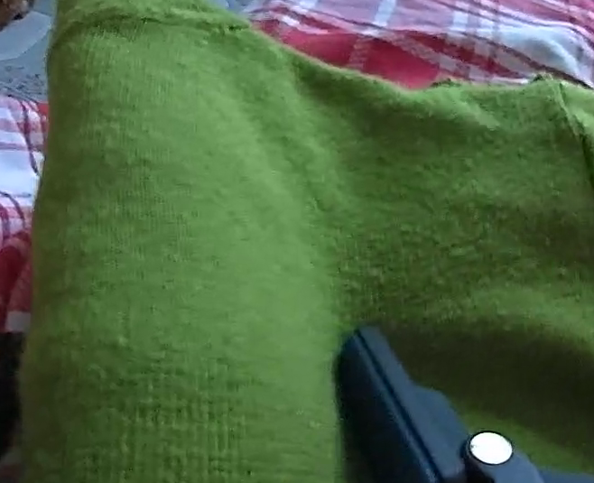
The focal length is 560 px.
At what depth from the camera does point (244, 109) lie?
5.18 inches

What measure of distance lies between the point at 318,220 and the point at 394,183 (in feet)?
0.075

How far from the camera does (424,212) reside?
0.428ft

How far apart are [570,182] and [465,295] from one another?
0.150 feet

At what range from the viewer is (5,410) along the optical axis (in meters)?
0.090

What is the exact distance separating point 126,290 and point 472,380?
0.241ft

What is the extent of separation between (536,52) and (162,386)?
0.227 metres

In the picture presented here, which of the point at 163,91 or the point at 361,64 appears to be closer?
the point at 163,91

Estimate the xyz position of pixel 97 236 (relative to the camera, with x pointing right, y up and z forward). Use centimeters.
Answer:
(-3.3, 0.1, 8.9)

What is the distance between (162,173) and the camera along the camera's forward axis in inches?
3.98

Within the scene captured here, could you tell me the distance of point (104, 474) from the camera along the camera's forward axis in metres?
0.068

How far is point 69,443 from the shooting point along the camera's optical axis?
0.070 metres

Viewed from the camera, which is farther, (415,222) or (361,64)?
(361,64)

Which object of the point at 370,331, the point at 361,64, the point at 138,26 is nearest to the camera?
the point at 370,331

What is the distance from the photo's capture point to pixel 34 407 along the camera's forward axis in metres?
0.076

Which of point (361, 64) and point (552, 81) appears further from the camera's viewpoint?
point (361, 64)

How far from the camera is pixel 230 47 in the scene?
143mm

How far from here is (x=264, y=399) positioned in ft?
0.278

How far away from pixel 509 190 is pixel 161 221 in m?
0.087

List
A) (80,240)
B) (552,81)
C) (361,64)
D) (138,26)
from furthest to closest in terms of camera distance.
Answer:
(361,64) > (552,81) > (138,26) > (80,240)

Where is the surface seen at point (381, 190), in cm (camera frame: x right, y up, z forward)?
(2.1, 1.2, 13.6)

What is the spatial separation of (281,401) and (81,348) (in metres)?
0.033

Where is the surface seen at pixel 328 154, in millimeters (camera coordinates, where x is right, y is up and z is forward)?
(8, 22, 141)
